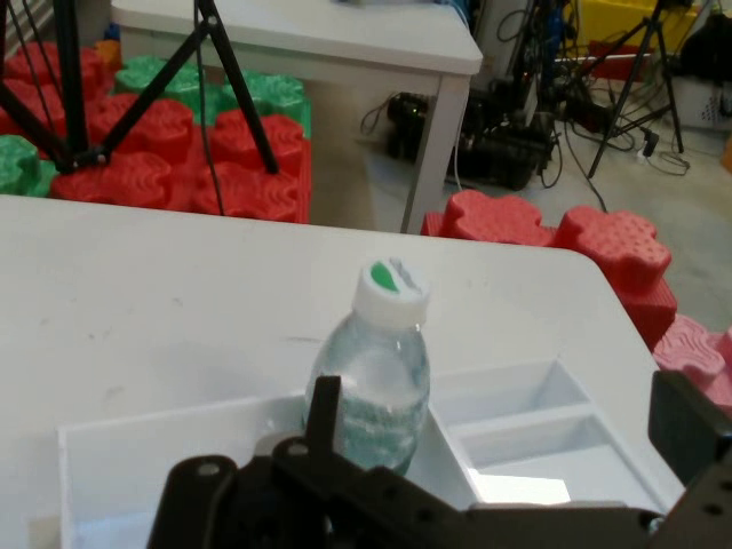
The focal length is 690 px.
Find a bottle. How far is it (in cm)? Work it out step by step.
Position in the image: (374, 349)
Edge pixels: (324, 345), (428, 379)
Apparent span = √((428 − 324)² + (379 − 345)²) = 109 px
Physical span ≈ 5.1 cm
Distance = focal length × physical span / apparent span = 690 × 5.1 / 109 = 32.3 cm
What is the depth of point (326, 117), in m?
2.166
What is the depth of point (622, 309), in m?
0.644
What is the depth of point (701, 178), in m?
2.273
